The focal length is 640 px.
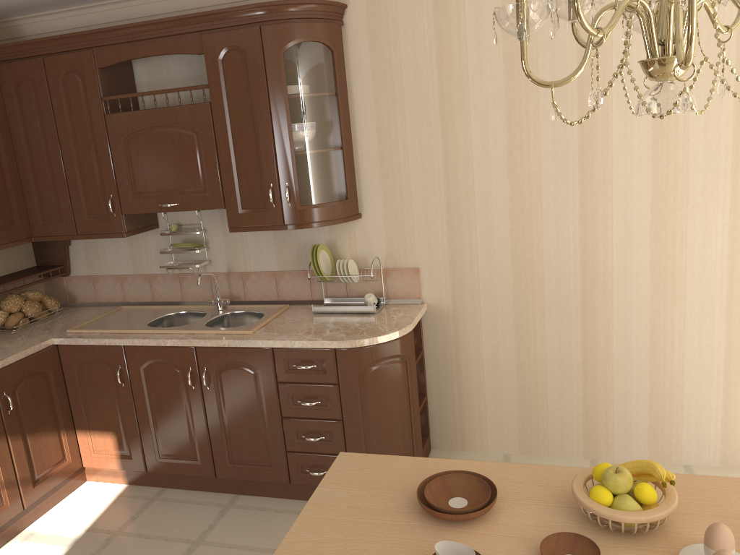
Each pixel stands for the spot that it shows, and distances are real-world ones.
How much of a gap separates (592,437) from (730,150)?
1.49m

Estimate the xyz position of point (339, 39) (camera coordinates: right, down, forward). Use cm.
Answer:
(-15, -113, 303)

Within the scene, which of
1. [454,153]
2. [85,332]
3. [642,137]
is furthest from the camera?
[85,332]

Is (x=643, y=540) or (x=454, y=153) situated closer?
(x=643, y=540)

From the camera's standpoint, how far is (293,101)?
116 inches

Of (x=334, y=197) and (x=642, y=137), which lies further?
(x=334, y=197)

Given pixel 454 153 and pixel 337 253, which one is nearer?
pixel 454 153

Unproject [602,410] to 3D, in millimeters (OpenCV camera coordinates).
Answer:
(1152, 657, 3177)

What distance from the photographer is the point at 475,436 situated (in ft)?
11.2

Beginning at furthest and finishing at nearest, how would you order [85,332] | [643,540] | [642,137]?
[85,332]
[642,137]
[643,540]

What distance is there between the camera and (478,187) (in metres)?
3.08

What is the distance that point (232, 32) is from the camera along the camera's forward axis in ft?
9.59

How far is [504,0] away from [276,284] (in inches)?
71.4

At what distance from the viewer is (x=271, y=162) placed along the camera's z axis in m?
3.03

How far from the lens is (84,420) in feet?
11.0

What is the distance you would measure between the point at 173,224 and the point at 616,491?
2829 millimetres

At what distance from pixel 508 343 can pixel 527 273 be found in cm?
38

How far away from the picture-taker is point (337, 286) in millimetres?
3409

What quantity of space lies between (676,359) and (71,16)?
11.7ft

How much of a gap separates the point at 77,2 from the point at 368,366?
241cm

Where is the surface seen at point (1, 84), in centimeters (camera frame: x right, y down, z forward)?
(-193, -101, 335)

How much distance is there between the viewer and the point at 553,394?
3229 mm

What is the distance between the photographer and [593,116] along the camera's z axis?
9.40ft
